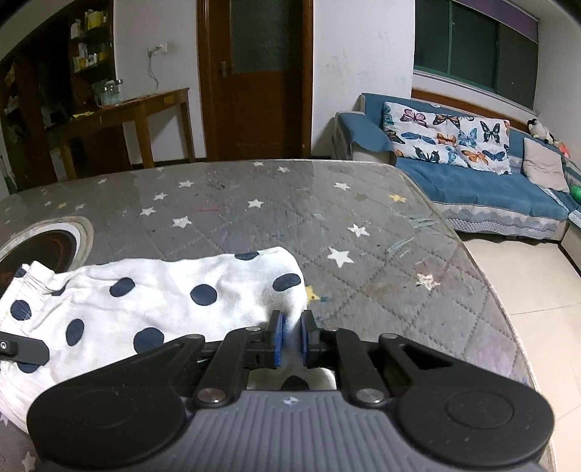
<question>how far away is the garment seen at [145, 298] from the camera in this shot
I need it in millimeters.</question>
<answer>155 mm</answer>
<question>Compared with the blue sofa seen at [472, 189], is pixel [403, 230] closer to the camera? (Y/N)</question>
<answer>Y</answer>
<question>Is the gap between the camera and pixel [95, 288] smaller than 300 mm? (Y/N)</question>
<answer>Y</answer>
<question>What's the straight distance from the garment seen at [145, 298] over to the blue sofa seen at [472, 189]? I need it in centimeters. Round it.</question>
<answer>162 cm</answer>
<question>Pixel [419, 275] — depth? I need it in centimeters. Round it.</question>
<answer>24 cm</answer>
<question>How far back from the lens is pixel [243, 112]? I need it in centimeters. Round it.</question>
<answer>205 cm</answer>
